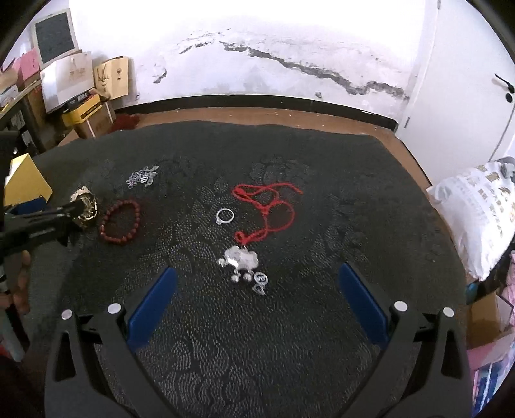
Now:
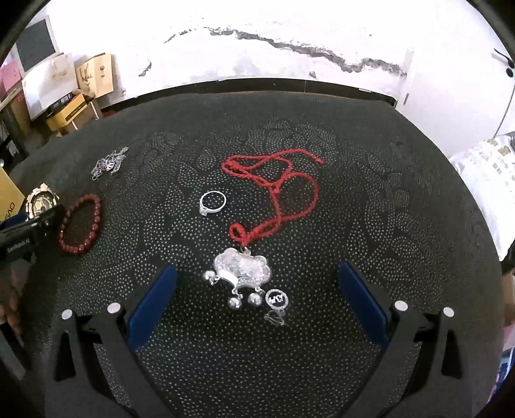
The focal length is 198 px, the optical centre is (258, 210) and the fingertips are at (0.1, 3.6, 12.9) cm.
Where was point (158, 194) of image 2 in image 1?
[186, 206]
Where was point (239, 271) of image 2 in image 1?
[239, 259]
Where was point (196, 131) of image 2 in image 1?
[212, 159]
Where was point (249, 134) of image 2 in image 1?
[252, 167]
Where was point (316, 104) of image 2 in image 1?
[307, 141]
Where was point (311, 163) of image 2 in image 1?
[293, 193]
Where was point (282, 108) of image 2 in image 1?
[279, 144]
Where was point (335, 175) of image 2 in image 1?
[309, 201]
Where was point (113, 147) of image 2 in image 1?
[144, 163]
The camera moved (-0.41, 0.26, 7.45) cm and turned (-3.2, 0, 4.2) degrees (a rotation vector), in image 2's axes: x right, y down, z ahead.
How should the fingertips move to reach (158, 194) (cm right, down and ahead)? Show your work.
Same point in image 1: (186, 206)
Lens distortion: too large to triangulate
Depth ≈ 14.5 cm
Right of the camera ≈ -8.1 cm
Down from the camera ≈ -1.3 cm
From the fingertips = (right, down, depth) - fingertips = (-8.1, -1.3, 14.5) - (0.1, 3.6, 12.9) = (-8.2, -4.9, 1.6) cm
Between the fingers? no
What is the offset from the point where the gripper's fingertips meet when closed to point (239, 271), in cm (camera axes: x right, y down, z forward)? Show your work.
Same point in image 1: (239, 259)
Lens distortion: small
Without the rotation = (239, 259) rotated by (3.2, 0, -4.2) degrees = (242, 249)
Parallax in y = 249 - 271 = -22 px
Pixels from centre = 249 - 210 = 39 px
Depth = (focal length · move down - pixels from centre · move ahead) / parallax = (198 · 0.26 - 39 · 7.45) / (-22) = (51.48 - 290.55) / (-22) = -239.07 / (-22) = 10.9 cm
Right of the camera ≈ -1.1 cm
Down from the camera ≈ 3.5 cm
From the fingertips = (right, down, depth) - fingertips = (-1.1, 3.5, 10.9) - (0.1, 3.6, 12.9) = (-1.2, -0.1, -2.0) cm
Between the fingers? yes
